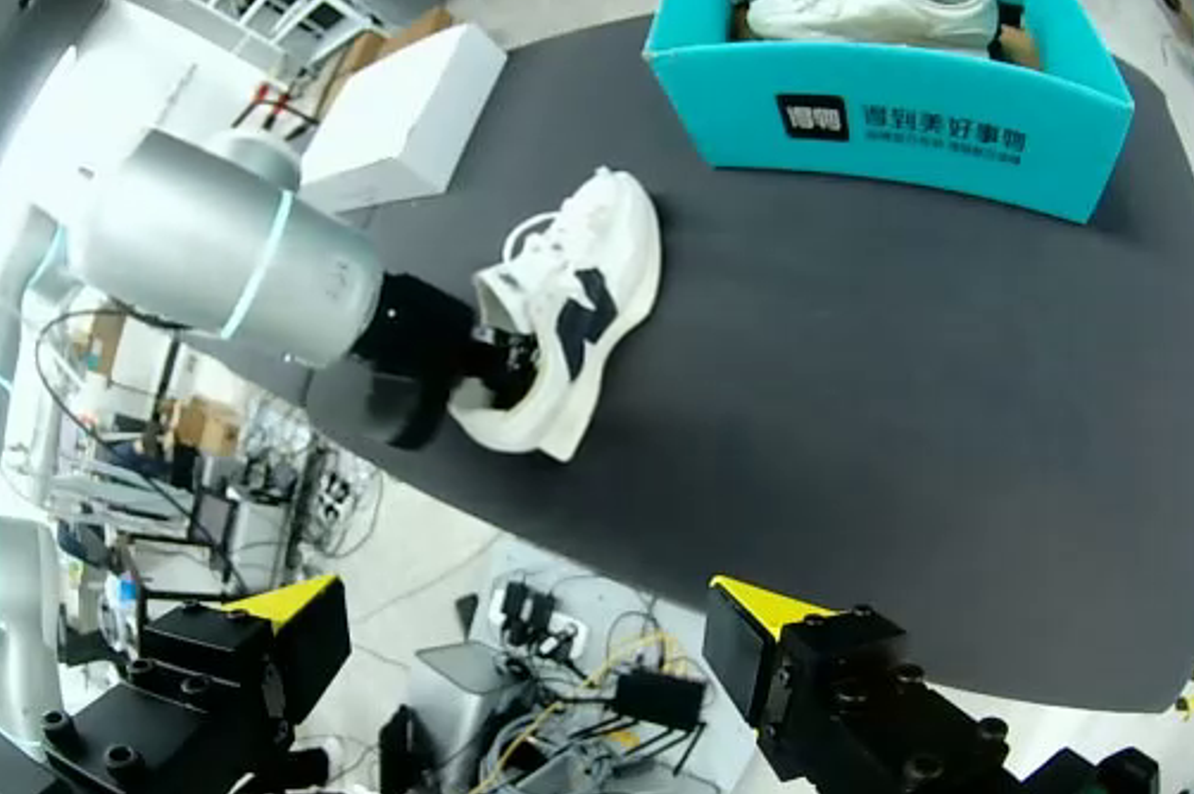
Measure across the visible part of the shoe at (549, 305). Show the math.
Real size ≈ 13.5 cm
Endpoints: (483, 270), (617, 342)
Size in the image = √((617 − 483)² + (342 − 270)²) = 152 px
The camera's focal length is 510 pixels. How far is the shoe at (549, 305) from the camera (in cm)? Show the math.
Distance from the camera = focal length × real size / size in the image = 510 × 13.5 / 152 = 45.3 cm
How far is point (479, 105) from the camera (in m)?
0.679
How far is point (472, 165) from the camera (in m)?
0.663
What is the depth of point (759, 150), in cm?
38.3
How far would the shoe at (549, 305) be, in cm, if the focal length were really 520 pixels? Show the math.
Distance from the camera = focal length × real size / size in the image = 520 × 13.5 / 152 = 46.2 cm
